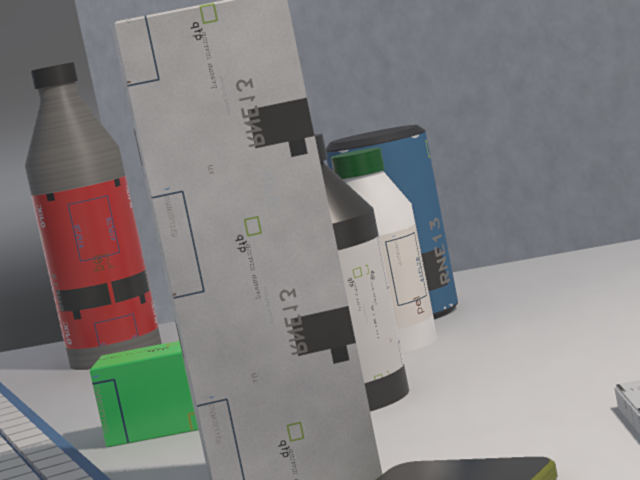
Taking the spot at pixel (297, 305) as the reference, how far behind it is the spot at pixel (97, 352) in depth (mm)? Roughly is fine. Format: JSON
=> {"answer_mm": 418}
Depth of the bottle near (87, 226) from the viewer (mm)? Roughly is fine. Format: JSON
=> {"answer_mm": 1013}
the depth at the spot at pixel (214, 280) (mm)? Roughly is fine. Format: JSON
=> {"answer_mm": 600}
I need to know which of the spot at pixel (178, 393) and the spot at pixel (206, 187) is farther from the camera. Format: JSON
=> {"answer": "spot at pixel (178, 393)"}
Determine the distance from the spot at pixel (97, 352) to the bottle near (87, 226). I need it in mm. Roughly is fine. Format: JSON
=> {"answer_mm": 86}
